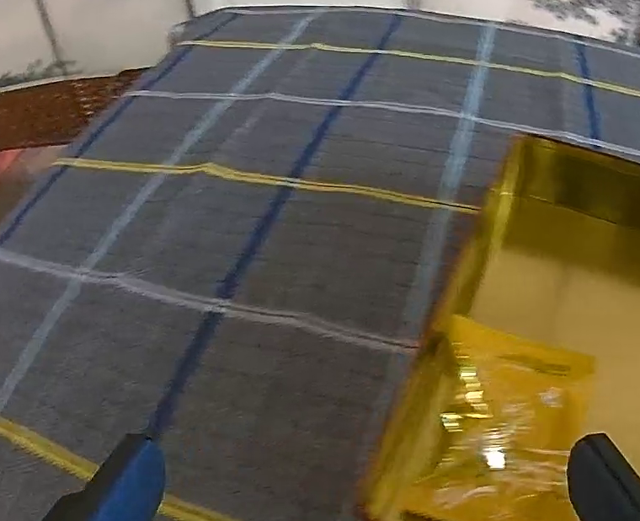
(1) How far away from the viewer does the point at [466, 147] sit in cm? No need to be exact. Format: JSON
Solution: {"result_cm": 36}
(2) Distance of the point at [357, 93] from the lens in cm? No need to be exact. Format: JSON
Solution: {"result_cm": 43}
(3) is the point at [112, 163] more distant from the lens than the point at [204, 271]
Format: JSON
Solution: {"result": true}
(4) how far is it the point at [466, 147] to the point at [112, 163]
[cm] No need to be exact. Format: JSON
Solution: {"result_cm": 28}
(5) If you stretched a string from the point at [204, 271] straight to the point at [357, 93], how long would it be in cm? No need to be exact. Format: JSON
Solution: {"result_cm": 22}
(6) What's the length of the vector from the point at [86, 437] to the point at [371, 386] in cm? No need to be exact. Format: JSON
Solution: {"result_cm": 15}
(7) Which is farther away in this picture, the point at [86, 437] or the point at [36, 67]? Format: JSON
Solution: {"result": "point at [36, 67]"}
